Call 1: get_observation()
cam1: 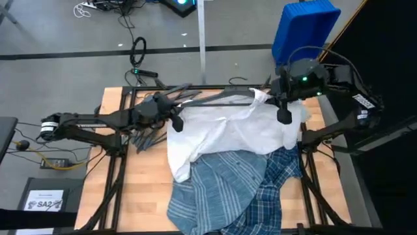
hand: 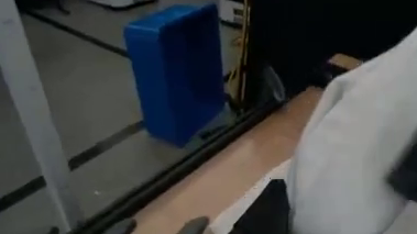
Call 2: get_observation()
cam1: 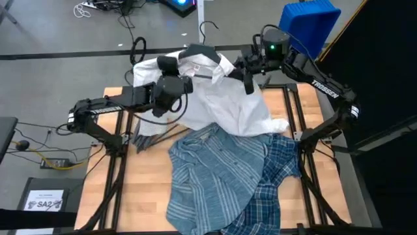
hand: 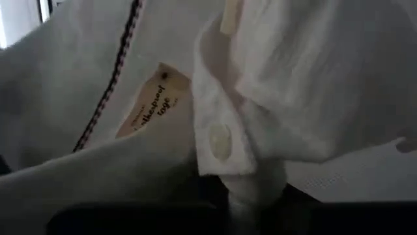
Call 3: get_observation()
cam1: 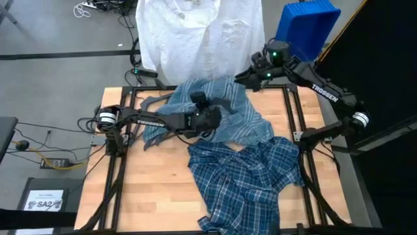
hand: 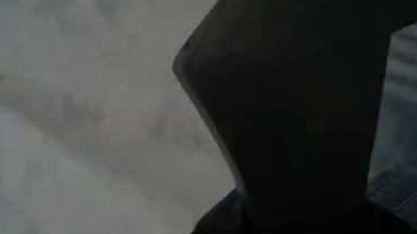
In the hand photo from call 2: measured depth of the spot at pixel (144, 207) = 0.035 metres
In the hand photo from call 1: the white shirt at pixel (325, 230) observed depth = 0.069 metres
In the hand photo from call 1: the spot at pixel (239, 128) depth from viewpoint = 0.558 metres
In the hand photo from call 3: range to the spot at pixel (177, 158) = 0.338 metres
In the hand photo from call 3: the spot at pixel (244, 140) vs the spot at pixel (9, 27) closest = the spot at pixel (244, 140)
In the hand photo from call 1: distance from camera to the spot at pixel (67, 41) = 2.777 metres
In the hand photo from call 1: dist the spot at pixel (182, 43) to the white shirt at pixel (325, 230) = 1.520 metres
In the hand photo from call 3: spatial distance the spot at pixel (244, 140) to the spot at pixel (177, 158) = 0.261 metres
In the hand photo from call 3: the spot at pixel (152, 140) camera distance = 0.335 metres
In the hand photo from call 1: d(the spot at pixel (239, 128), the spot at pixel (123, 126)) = 1.381 metres
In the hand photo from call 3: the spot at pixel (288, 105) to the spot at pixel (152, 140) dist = 0.266 metres
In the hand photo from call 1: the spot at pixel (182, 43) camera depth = 1.546 metres
